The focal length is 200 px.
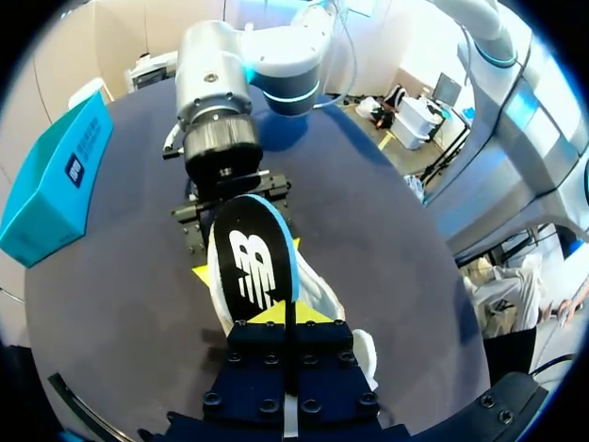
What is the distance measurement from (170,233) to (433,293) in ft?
1.398

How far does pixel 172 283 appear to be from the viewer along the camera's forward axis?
21.1cm

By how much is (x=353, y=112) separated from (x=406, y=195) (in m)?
2.158

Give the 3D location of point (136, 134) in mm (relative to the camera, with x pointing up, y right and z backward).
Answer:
(215, -383, -336)

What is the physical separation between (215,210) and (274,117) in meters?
0.311

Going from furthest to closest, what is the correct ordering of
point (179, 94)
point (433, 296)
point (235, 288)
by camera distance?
1. point (433, 296)
2. point (179, 94)
3. point (235, 288)

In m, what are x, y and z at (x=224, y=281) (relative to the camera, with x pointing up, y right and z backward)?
(-0.044, -0.052, -0.136)

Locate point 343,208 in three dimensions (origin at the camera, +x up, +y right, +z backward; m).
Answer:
(0.020, 0.078, -0.311)

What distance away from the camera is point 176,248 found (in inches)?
9.24

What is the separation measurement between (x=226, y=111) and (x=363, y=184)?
0.263 metres

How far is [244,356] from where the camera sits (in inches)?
2.64

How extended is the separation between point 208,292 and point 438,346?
0.363 metres

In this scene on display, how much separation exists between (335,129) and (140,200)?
42.5 centimetres

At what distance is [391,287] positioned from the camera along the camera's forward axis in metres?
0.256

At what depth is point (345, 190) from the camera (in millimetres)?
331

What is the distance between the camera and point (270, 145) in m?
0.358

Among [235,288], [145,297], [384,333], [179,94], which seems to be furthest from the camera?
[384,333]

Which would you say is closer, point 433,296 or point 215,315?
point 215,315

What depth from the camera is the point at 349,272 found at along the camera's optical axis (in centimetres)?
25.9

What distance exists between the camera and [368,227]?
0.302 meters

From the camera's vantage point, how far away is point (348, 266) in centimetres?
26.3

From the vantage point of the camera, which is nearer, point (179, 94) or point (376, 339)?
point (179, 94)
